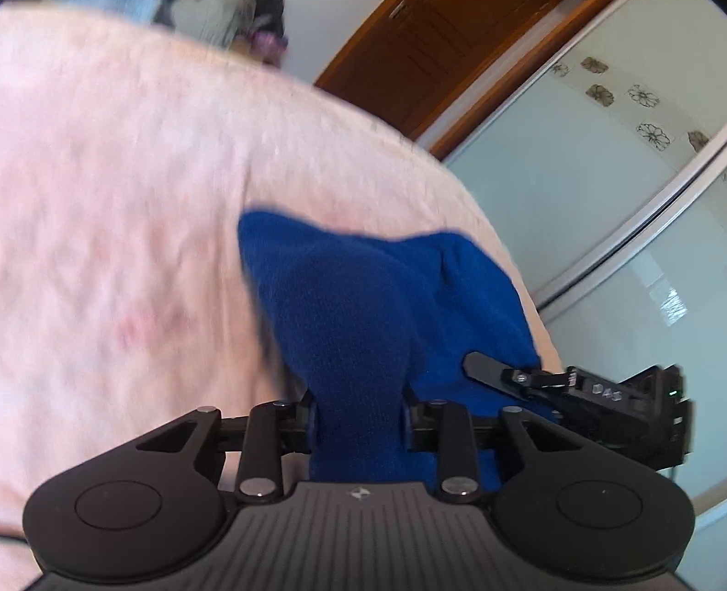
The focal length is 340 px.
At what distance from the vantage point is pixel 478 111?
1.21m

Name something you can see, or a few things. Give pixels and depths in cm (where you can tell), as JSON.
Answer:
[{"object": "pale pink bedspread", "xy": [111, 204], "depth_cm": 16.7}, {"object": "small dark blue knitted garment", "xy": [363, 310]}, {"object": "frosted sliding wardrobe door", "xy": [593, 181], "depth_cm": 80.5}, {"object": "brown wooden door", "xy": [432, 57], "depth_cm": 193.0}]

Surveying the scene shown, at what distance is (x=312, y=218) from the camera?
298mm

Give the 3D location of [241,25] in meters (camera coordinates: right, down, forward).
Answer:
(-0.621, -1.392, 1.266)

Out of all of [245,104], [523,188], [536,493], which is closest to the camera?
[536,493]

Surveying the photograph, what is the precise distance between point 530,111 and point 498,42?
1.45m

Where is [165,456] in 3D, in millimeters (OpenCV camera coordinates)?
(-44, 36, 61)

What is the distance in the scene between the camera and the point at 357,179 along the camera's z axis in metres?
0.41

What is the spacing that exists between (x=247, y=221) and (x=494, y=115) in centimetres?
133.5

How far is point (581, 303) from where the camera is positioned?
2.589 ft

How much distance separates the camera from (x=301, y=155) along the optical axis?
356mm

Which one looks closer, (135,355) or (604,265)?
(135,355)

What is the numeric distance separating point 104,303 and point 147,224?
6.5 cm

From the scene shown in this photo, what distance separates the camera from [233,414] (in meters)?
0.15

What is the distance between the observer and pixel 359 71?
1951mm

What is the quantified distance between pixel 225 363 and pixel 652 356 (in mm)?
900

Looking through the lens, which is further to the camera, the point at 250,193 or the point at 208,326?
the point at 250,193

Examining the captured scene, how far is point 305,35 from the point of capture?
1.70 m
